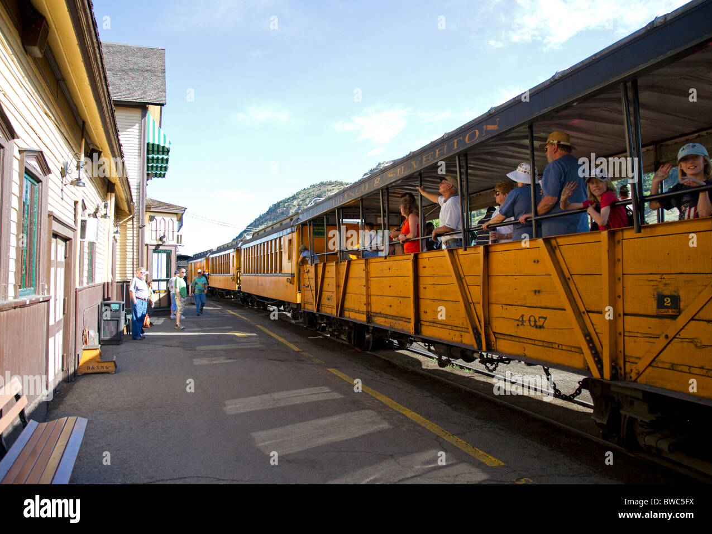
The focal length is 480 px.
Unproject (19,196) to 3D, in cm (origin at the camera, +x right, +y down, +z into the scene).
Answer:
(-328, -68, 466)

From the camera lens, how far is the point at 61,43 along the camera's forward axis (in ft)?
17.3

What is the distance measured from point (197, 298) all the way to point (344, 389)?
13.2 metres

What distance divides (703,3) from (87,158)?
9642 mm

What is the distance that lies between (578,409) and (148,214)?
2582 cm

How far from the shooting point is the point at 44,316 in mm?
5641

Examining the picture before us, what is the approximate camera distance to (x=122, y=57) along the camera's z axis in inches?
830

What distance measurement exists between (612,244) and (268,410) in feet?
12.8

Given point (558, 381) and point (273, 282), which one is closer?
point (558, 381)

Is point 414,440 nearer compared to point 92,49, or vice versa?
point 414,440

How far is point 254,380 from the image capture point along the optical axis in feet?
22.6

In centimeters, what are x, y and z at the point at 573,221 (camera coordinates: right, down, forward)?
(199, -42, 434)

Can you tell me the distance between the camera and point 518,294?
4.45 metres

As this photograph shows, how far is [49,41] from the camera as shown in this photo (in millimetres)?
5257

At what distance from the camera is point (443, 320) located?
5670 millimetres

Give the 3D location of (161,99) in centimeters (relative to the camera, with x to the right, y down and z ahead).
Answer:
(-790, -680, 1932)

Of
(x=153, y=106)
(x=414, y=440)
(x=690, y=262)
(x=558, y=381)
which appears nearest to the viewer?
(x=690, y=262)

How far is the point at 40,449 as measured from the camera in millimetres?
3444

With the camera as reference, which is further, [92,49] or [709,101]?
[92,49]

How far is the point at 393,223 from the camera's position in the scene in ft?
33.0

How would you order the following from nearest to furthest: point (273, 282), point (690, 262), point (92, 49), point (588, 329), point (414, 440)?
point (690, 262) < point (588, 329) < point (414, 440) < point (92, 49) < point (273, 282)

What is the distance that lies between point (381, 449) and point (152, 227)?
84.0ft

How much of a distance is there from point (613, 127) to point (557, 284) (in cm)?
177
